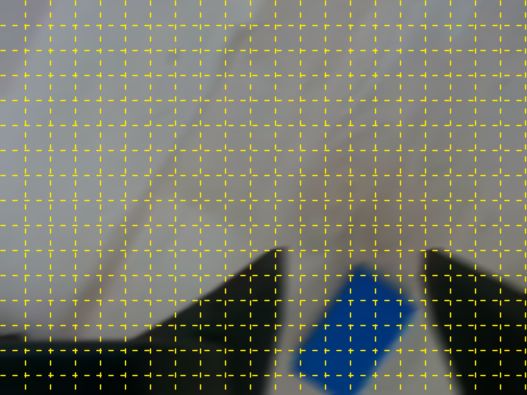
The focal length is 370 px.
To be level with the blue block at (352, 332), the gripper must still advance 0.056 m.
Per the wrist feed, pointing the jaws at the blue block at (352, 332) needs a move down.
